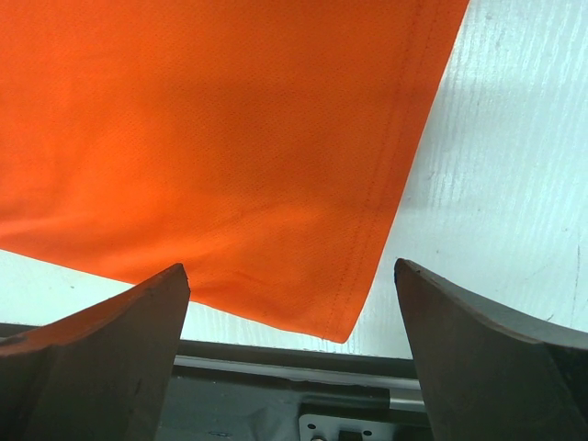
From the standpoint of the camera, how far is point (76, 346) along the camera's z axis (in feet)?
0.240

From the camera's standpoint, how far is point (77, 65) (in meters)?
0.172

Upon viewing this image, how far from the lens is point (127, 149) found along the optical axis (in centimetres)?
18.7

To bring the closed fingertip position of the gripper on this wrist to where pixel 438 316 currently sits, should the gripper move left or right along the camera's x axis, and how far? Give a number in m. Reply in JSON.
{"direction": "right", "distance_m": 0.044}

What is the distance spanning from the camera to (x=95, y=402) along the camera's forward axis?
3.12 inches

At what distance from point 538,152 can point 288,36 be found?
12.0cm

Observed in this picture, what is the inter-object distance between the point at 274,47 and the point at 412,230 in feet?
0.359

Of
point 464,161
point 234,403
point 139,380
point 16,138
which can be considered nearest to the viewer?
point 139,380

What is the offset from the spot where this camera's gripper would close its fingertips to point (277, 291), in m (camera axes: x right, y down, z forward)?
(-0.009, 0.022, 0.064)

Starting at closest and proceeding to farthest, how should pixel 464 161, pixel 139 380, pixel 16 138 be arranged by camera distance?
pixel 139 380 → pixel 464 161 → pixel 16 138

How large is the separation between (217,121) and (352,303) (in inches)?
4.85

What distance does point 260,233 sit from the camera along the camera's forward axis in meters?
0.198

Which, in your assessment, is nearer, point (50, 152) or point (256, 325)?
point (50, 152)

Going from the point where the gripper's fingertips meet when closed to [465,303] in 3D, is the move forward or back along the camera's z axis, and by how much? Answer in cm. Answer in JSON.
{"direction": "back", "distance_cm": 5.4}

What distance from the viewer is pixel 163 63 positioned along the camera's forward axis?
0.165 meters

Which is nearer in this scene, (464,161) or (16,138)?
(464,161)

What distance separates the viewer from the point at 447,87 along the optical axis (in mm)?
151

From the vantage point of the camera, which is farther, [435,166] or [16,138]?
[16,138]

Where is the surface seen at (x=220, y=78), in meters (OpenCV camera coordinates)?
(-0.034, -0.067, 0.164)

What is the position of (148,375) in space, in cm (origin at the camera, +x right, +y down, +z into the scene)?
(-4.4, 4.5, 10.7)

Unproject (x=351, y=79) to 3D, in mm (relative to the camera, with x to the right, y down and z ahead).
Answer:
(24, -63, 155)

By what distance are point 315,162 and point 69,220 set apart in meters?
0.154

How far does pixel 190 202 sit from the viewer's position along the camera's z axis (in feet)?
0.643

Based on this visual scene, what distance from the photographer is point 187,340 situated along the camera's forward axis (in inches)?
9.95

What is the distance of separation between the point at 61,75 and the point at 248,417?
26.0 cm

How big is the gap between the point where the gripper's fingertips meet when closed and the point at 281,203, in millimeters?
48

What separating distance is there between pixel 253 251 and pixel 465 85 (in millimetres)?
132
